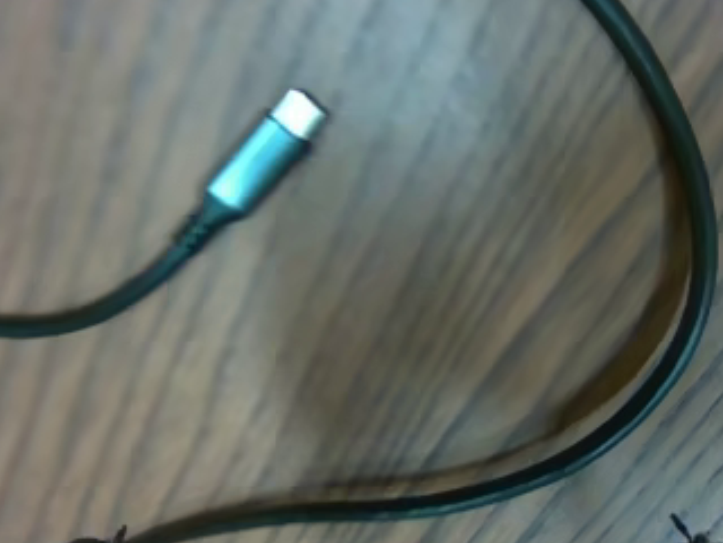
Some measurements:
What's the range from the camera to pixel (613, 170) (metres)? Just the number. 0.144
Tell me the distance from the viewpoint to pixel (240, 268). Report lengths in metres. Just the number. 0.166
What's the camera's distance to pixel (631, 136) (metres)? Just the number. 0.142
Pixel (687, 222) is how far from pixel (222, 200) (metres)? Just the number. 0.095
How far is pixel (687, 222) from me, looking through this camera (metres)? Just the number. 0.143
